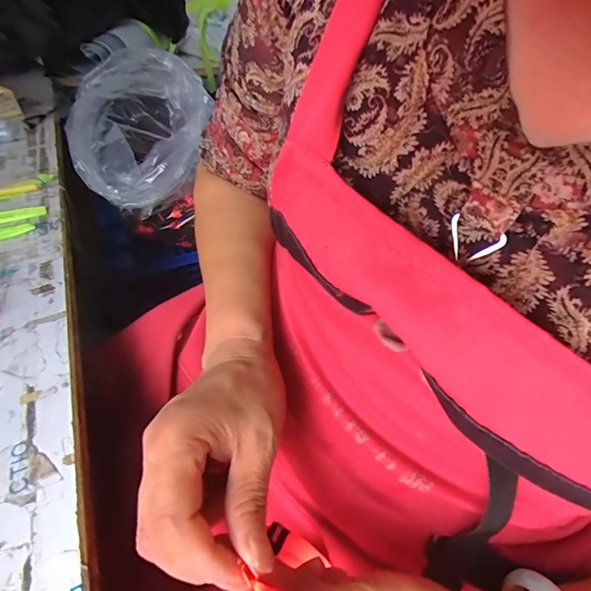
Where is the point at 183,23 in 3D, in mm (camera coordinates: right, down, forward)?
(-370, -895, 1274)

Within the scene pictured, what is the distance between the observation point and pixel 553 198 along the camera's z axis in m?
0.16

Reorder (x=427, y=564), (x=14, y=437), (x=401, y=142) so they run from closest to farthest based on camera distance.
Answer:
1. (x=401, y=142)
2. (x=427, y=564)
3. (x=14, y=437)

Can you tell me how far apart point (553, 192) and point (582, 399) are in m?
0.08

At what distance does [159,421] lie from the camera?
0.636ft

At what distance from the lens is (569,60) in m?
0.15

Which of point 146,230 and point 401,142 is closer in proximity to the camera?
point 401,142

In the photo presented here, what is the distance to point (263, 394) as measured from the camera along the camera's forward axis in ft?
0.73

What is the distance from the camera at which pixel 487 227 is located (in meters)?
0.17

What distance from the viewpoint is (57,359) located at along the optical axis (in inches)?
14.54

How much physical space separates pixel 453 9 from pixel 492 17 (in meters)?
0.02

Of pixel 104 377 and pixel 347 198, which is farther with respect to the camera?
pixel 104 377

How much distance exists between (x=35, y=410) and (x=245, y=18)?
0.34 meters

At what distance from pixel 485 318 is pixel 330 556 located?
0.21m

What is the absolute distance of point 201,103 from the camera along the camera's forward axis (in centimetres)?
62.7

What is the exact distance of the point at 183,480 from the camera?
176mm

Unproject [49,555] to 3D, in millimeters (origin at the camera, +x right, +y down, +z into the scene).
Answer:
(-166, 175, 261)

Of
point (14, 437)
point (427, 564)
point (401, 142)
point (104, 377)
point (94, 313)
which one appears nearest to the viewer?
point (401, 142)

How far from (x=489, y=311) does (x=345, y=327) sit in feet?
0.34

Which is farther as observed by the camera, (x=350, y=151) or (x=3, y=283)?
(x=3, y=283)

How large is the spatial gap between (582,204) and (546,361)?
0.209 ft

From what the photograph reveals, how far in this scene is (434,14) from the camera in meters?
0.16

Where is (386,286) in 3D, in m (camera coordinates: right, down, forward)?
(0.040, -0.004, 0.169)
